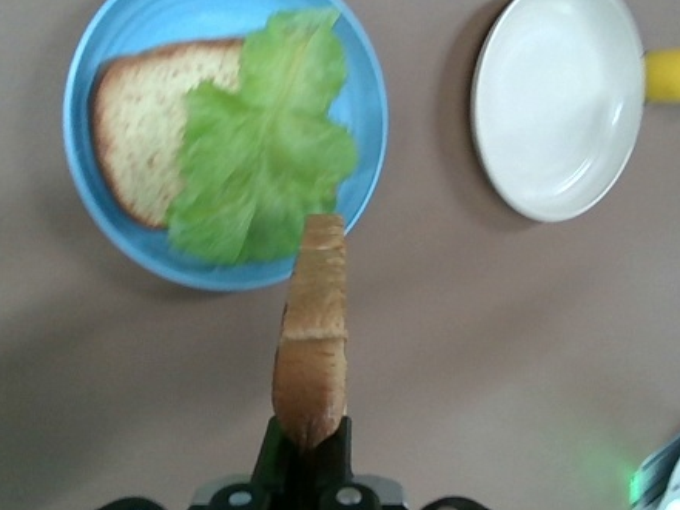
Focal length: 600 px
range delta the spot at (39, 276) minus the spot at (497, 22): -100 mm
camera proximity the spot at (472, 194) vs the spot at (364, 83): the spot at (364, 83)
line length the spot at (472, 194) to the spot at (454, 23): 135 mm
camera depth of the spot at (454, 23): 442 mm
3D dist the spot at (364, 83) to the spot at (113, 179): 172 mm
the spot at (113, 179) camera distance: 331 mm
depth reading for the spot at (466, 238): 495 mm
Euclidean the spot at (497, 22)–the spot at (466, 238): 171 mm
